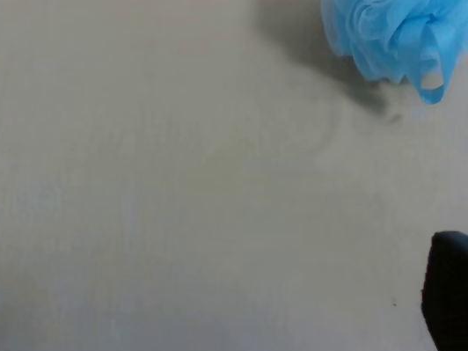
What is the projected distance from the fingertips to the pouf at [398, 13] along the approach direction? approx. 300 millimetres
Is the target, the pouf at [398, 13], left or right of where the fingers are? right
